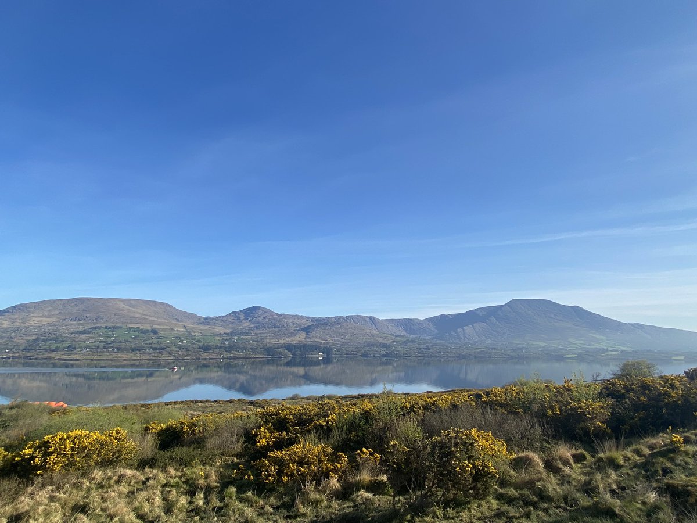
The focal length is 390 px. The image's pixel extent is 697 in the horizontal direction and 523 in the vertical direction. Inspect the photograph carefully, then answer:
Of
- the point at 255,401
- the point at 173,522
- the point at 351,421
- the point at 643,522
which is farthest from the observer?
the point at 255,401

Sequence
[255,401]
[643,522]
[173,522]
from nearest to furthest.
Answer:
[643,522]
[173,522]
[255,401]

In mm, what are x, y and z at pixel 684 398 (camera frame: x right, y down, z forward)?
(11096, 4536, 12750)

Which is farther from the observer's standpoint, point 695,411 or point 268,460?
point 695,411

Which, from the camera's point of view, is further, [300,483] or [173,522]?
[300,483]

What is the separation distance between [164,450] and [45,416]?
30.2 ft

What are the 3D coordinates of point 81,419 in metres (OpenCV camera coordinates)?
(-8.65, 5.13, 12.51)

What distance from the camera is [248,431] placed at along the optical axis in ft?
40.3

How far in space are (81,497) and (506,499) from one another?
8.09 metres

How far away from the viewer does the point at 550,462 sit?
887 cm

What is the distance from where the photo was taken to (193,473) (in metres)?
8.82

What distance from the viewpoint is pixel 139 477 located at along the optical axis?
337 inches

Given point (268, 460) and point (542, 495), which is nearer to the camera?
point (542, 495)

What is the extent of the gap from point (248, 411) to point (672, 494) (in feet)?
61.7

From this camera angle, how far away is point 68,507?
23.0 feet

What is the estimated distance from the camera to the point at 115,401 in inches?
2015

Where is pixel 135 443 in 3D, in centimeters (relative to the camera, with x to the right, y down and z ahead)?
(-538, 459, 973)

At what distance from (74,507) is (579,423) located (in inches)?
505

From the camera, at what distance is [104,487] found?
314 inches

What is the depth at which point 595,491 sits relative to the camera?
713 cm

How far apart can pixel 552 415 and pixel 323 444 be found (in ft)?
24.1

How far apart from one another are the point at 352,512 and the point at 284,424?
19.8 ft

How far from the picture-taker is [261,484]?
8.41 meters
